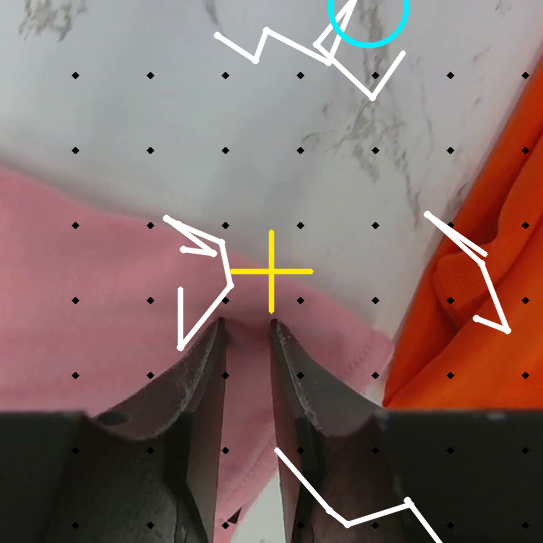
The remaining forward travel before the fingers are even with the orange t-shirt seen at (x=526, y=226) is 1.2 inches.
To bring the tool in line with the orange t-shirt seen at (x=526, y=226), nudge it right.
